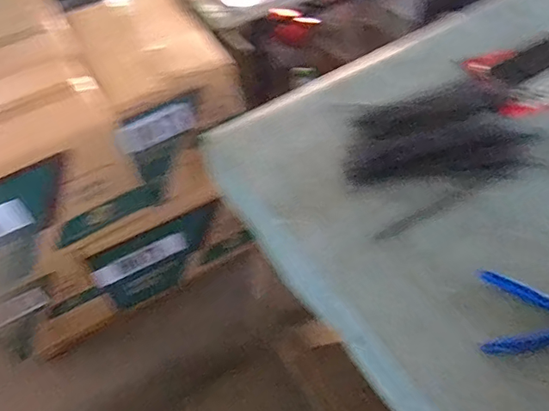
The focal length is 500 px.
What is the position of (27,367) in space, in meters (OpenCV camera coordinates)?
(-0.653, 0.426, 1.363)

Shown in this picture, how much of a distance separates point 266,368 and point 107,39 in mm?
907

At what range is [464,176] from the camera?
0.603 m

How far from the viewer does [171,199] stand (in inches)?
46.49

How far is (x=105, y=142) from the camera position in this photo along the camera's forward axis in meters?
1.004

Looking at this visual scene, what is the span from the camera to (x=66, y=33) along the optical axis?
1171mm

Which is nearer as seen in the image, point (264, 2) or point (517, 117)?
point (517, 117)

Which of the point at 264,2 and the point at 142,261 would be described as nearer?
the point at 264,2

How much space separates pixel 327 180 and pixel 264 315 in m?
0.982

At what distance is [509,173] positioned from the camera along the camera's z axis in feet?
1.979

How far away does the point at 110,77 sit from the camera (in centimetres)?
106.3

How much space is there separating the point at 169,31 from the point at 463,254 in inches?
33.67

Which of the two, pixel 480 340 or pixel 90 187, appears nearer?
pixel 480 340

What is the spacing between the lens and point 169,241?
4.205ft

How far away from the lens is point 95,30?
1160 millimetres

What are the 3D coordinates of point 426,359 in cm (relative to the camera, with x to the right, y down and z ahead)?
(14.3, 14.4, 47.6)

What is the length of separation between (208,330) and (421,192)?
3.533ft

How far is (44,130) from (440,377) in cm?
82.5

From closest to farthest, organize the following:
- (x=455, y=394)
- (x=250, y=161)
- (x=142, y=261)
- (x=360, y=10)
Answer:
1. (x=455, y=394)
2. (x=250, y=161)
3. (x=142, y=261)
4. (x=360, y=10)

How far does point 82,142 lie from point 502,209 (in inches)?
30.60

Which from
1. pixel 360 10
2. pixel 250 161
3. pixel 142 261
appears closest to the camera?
pixel 250 161

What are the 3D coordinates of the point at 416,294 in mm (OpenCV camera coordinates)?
(147, 91, 520)

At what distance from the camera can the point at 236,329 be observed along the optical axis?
5.030 ft
